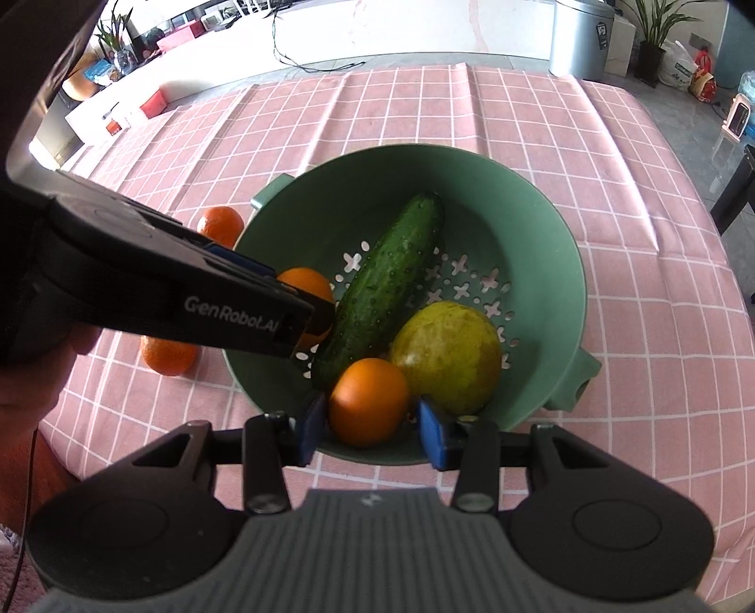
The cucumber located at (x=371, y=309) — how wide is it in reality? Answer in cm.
Roughly 3.6 cm.

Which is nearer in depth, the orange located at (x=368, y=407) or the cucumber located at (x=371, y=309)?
Closer: the orange

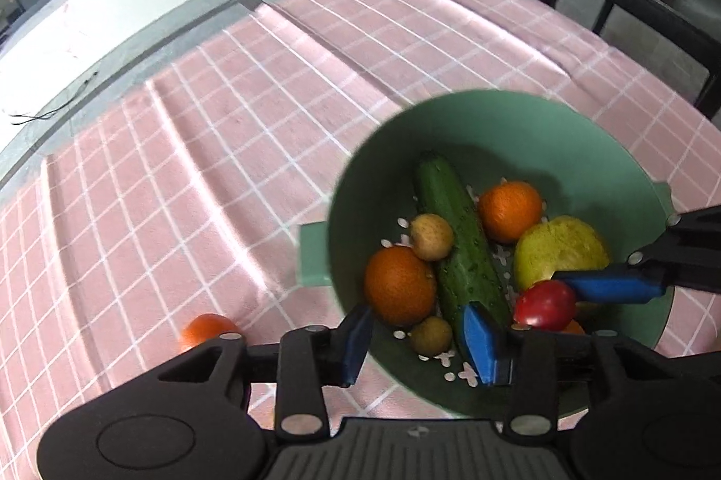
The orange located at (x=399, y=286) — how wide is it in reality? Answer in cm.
Roughly 4.1 cm.

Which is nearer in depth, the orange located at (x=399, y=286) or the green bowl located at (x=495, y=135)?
Closer: the orange

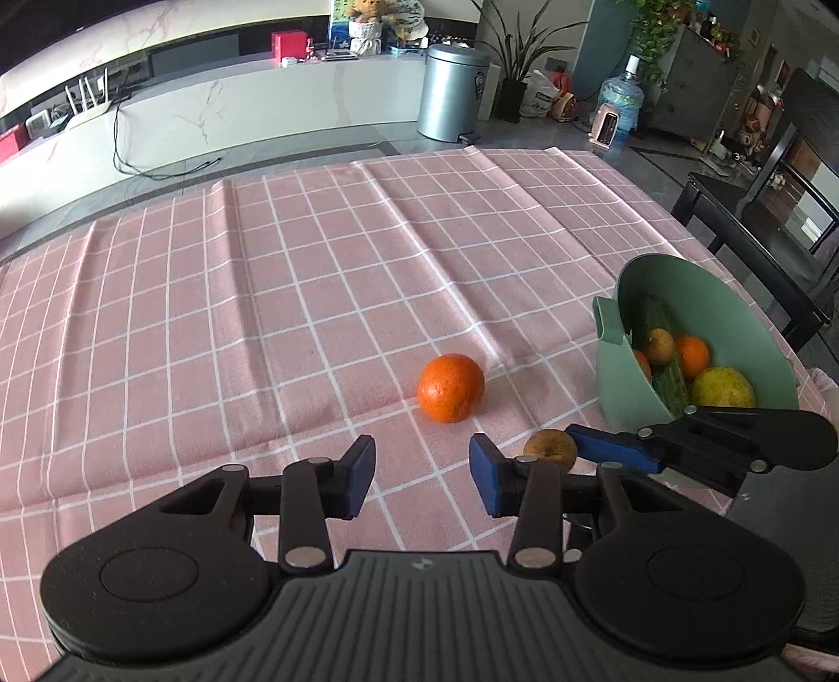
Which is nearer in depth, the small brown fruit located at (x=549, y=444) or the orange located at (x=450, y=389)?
Closer: the small brown fruit

